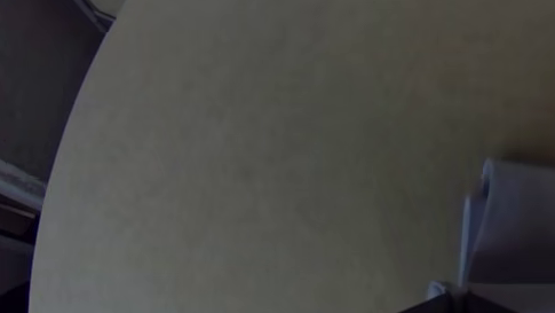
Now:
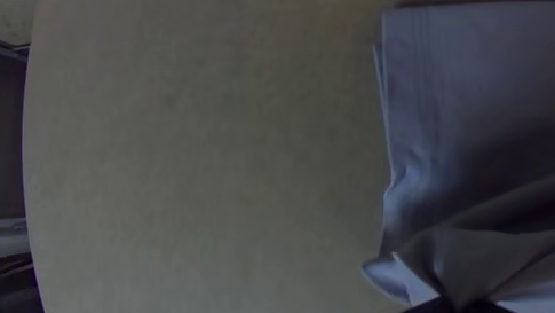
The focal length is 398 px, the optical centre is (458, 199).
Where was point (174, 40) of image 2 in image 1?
[273, 108]
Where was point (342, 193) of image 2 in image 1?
out of view
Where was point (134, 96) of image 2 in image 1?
[209, 146]
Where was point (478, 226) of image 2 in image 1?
out of view
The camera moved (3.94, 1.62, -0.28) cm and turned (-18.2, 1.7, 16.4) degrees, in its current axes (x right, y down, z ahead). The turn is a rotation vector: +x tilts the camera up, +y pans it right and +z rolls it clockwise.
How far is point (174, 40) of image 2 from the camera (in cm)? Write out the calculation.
In image 1: (273, 108)
Lens distortion: too large to triangulate
Depth ≈ 16.3 cm
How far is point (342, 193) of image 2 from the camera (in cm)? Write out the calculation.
In image 1: out of view, so can't triangulate
Depth ≈ 16.8 cm
